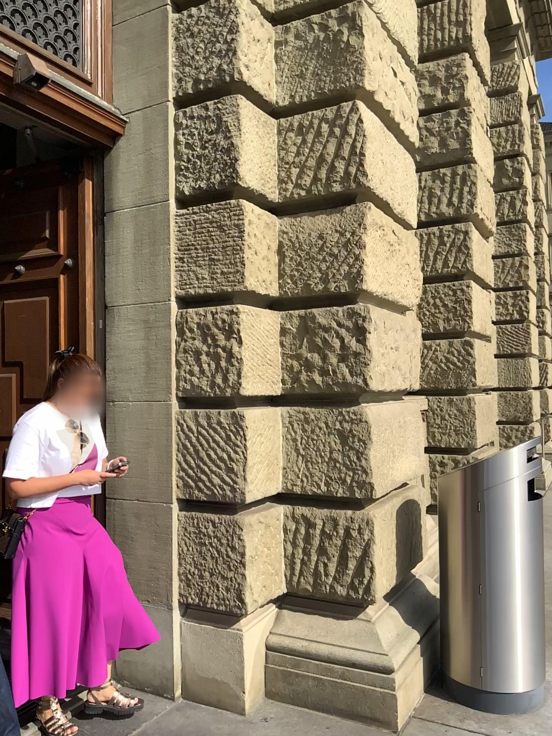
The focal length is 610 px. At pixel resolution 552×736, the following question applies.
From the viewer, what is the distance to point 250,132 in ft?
9.99

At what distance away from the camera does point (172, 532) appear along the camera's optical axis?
3.01 metres

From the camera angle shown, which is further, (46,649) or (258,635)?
(258,635)

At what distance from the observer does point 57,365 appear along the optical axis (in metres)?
2.73

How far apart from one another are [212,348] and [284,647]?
151cm

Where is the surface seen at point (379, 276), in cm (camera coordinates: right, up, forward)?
(53, 42, 309)

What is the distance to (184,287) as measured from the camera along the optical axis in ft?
10.1

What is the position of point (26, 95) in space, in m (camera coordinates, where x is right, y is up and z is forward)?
(-1.11, 1.18, 2.74)

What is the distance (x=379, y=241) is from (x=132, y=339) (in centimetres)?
138

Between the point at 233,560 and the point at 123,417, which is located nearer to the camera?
the point at 233,560

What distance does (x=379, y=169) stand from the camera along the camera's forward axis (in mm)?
3221

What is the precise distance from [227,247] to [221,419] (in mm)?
843

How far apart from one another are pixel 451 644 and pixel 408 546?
0.55m

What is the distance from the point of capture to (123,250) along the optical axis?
326 cm

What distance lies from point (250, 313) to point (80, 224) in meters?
1.19

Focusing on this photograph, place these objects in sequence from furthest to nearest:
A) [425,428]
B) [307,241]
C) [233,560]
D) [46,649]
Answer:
[425,428] > [307,241] > [233,560] > [46,649]

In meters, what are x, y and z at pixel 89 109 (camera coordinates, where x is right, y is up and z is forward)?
(-0.92, 1.25, 3.05)

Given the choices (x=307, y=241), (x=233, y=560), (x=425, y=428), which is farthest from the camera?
(x=425, y=428)

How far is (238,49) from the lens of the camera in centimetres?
302

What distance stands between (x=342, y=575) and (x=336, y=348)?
112cm

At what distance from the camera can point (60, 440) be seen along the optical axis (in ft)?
8.65

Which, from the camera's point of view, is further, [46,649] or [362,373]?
[362,373]

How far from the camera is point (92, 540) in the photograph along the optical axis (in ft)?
8.96
